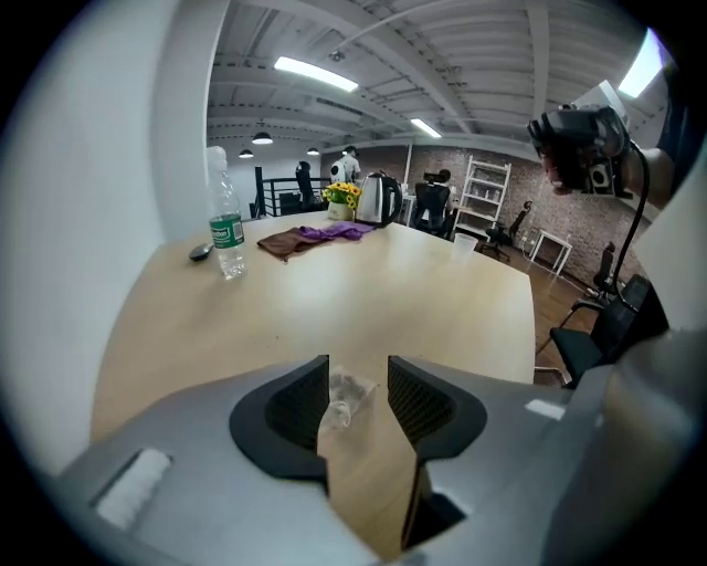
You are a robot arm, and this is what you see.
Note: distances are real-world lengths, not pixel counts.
(1) What's the spatial distance between the spot at <249, 283> and the spot at <485, 276>?
Solution: Best guess: 58.3 cm.
(2) How far does the spot at <404, 219> lie from the point of view of this shot?
Solution: 412.6 cm.
(3) ok so the spot at <351, 206> and the spot at <249, 283>, which one is further away from the camera in this shot
Solution: The spot at <351, 206>, I'd say.
(4) Is the spot at <318, 249> nearer to the camera than the spot at <276, 148>, or the other way round?
Solution: That would be the spot at <318, 249>.
